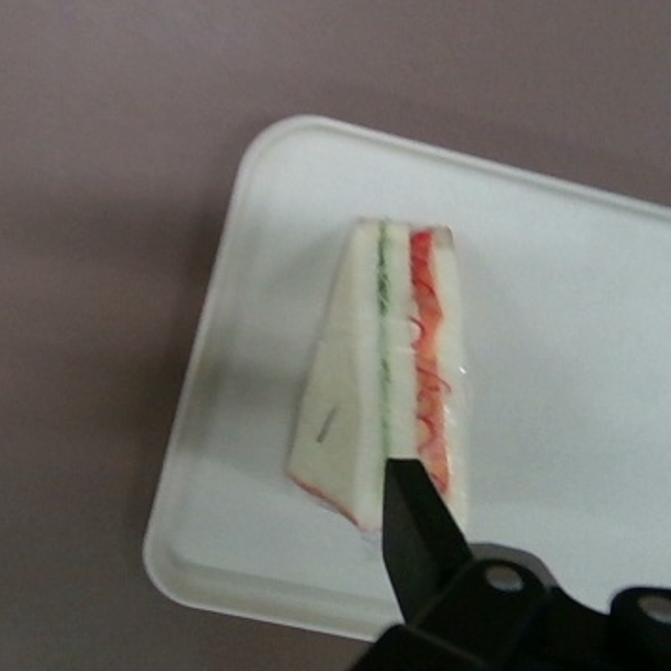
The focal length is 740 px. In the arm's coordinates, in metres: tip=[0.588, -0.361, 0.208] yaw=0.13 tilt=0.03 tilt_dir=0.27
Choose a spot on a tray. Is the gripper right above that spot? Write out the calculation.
Tray: pixel (641, 338)
Where the gripper would land: (188, 270)
Error right in the picture ≈ 0.234 m
Error up in the picture ≈ -0.040 m
Picture right, in the arm's axes = (cos(yaw), sin(yaw)) = (cos(0.13), sin(0.13)) = (0.992, 0.130)
Picture up, in the arm's axes = (-sin(yaw), cos(yaw)) = (-0.130, 0.992)
Move = error right · picture right + error up · picture up = 0.234 · (0.992, 0.130) + (-0.040) · (-0.130, 0.992) = (0.237, -0.009) m
Goal = tip + move = (0.588, -0.361) + (0.237, -0.009) = (0.825, -0.370) m
Distance to move = √(0.237² + (-0.009)²) = 0.237 m
Lined up (within 0.02 m)? 0.237 ≥ 0.02, so no
